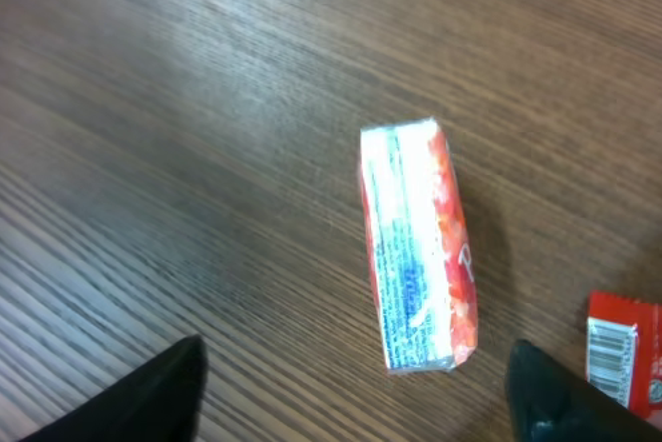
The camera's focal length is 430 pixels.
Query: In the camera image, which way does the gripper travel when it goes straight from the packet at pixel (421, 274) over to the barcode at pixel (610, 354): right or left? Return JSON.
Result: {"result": "right"}
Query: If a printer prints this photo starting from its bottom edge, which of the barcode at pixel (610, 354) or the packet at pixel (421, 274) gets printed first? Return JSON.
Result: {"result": "the barcode"}
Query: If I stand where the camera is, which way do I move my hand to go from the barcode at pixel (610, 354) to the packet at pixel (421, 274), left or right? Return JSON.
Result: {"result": "left"}
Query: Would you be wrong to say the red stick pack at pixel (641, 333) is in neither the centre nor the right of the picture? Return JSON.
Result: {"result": "yes"}
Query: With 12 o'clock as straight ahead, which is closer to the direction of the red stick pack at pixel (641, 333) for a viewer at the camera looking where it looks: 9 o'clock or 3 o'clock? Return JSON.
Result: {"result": "3 o'clock"}
